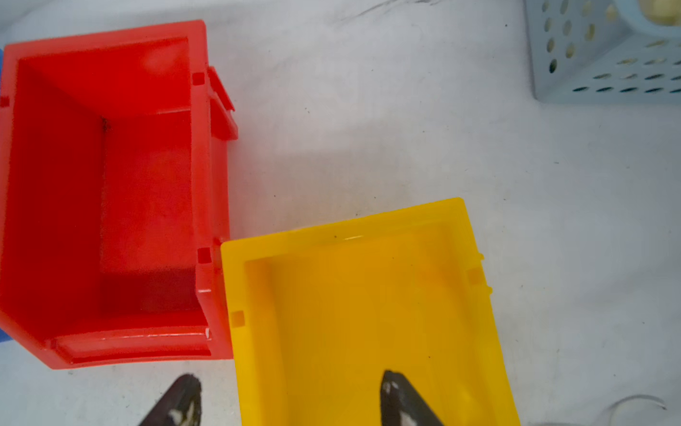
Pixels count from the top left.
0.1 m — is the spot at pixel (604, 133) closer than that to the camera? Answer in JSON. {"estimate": false}
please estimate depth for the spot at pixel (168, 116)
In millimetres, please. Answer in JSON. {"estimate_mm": 231}
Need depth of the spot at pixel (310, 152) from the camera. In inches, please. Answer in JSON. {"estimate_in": 9.4}
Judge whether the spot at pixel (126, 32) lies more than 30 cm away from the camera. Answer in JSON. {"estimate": false}
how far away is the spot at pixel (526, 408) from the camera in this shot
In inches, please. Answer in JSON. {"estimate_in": 9.0}
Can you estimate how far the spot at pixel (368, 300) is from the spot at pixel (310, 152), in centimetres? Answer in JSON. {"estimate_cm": 10.7}
